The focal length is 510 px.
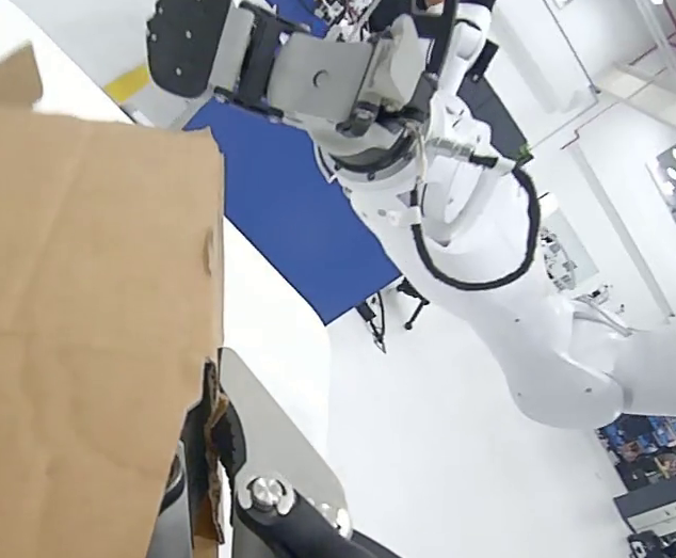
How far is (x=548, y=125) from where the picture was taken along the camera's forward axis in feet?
23.227

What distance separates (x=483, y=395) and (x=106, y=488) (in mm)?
4519

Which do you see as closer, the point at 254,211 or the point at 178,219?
the point at 178,219

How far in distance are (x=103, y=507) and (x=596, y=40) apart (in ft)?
25.835

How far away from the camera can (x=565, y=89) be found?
276.02 inches

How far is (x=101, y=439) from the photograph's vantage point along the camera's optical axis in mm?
63

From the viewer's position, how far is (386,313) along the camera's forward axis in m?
3.497

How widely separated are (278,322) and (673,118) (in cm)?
721.0

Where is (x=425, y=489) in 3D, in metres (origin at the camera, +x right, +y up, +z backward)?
(0.427, -0.996, -2.471)

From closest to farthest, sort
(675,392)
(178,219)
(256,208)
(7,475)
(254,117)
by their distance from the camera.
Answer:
(7,475) → (178,219) → (675,392) → (254,117) → (256,208)

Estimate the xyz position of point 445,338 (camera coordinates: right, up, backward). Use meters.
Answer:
(0.832, -0.481, -4.316)

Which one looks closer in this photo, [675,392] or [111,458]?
[111,458]

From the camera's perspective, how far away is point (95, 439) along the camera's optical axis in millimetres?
63

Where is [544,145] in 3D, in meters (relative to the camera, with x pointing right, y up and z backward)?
(2.372, 1.535, -6.965)

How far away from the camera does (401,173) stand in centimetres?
35.7

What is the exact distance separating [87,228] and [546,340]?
486mm

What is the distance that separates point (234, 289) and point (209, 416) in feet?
1.597

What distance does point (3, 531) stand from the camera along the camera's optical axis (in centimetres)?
5.0

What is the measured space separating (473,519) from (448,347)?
169.3 cm

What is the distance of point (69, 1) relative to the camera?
2.354 m

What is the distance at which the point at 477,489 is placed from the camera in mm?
3071

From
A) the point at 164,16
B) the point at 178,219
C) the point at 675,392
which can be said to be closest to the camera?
the point at 178,219

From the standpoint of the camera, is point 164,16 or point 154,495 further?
point 164,16
